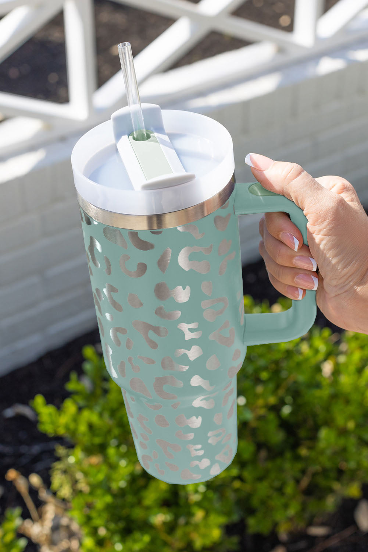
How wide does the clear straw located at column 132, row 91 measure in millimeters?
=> 7 mm
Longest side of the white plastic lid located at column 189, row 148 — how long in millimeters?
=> 100 mm
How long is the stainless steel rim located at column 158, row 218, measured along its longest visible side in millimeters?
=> 83 mm
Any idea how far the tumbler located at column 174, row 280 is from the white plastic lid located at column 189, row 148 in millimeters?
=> 87 mm
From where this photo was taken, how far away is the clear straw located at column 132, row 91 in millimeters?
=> 549 mm
